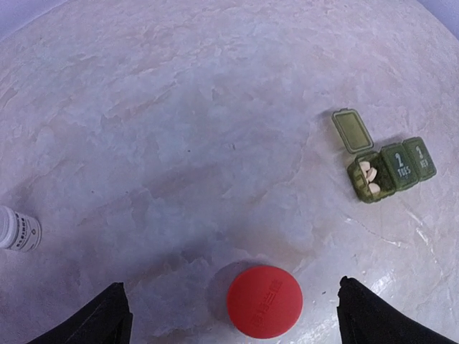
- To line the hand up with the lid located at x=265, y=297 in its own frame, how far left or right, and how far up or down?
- Right 0.9 inches, then down 2.1 inches.
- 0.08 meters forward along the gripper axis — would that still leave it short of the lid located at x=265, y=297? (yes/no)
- No.
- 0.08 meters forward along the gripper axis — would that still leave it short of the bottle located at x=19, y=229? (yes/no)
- No.
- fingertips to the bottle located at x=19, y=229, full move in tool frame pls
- Left 6.8 inches, then down 0.9 inches, then forward 2.2 inches.
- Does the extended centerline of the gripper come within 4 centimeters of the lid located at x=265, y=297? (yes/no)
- No.
